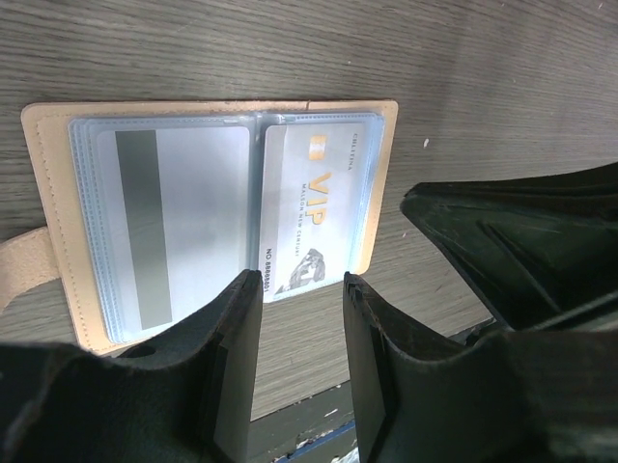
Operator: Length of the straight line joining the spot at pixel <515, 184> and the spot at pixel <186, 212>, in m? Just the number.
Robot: 0.141
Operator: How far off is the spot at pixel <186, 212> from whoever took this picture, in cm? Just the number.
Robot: 15.4
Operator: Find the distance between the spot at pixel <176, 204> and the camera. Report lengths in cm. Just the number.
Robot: 15.2
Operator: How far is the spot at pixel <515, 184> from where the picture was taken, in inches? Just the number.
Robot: 6.5
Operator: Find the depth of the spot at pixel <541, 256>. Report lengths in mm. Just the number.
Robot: 157
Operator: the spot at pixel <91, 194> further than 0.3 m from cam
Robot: no
